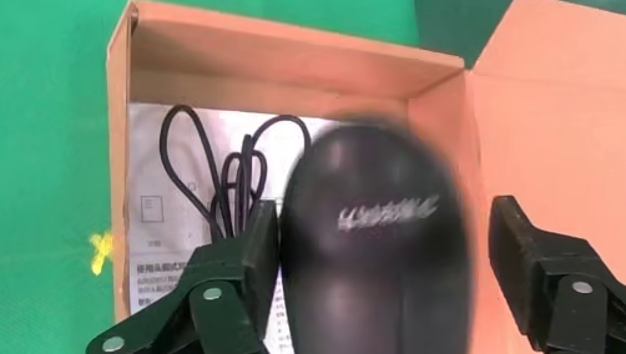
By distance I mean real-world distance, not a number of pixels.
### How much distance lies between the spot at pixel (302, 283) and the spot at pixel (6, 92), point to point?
16.7 centimeters

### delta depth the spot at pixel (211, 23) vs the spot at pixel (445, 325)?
7.6 centimeters

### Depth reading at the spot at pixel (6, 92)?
23.4 centimeters

